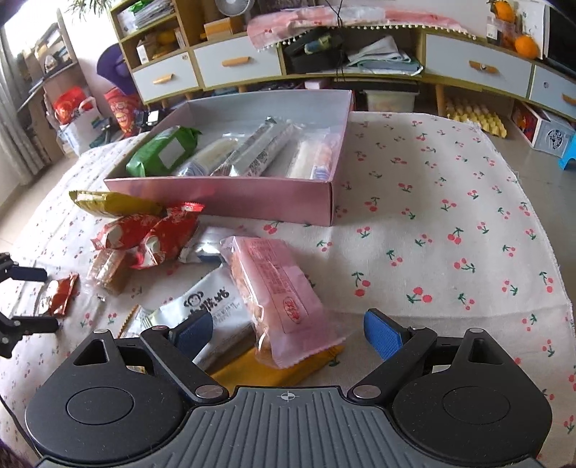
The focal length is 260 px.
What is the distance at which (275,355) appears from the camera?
12.0 centimetres

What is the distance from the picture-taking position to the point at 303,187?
7.34 inches

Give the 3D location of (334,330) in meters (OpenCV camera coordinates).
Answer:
(0.024, 0.043, 0.136)

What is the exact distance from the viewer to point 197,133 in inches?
11.85

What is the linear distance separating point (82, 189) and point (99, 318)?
29.3cm

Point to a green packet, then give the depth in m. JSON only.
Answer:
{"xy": [164, 151], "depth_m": 0.263}

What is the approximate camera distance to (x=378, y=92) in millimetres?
881

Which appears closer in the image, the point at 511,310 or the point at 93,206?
the point at 511,310

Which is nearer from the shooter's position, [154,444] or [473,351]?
[154,444]

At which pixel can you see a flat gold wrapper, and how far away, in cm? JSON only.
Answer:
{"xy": [274, 374], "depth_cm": 13.6}

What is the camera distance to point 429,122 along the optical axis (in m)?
0.290

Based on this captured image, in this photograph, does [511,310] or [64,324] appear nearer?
[511,310]

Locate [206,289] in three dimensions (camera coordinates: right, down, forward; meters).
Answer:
(-0.054, 0.027, 0.169)

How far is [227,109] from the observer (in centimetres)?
34.9

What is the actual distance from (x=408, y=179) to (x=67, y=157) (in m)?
2.481

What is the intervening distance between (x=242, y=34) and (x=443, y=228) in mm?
1036

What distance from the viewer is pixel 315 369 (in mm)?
141

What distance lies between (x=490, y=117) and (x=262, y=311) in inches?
50.81

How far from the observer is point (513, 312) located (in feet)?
0.428
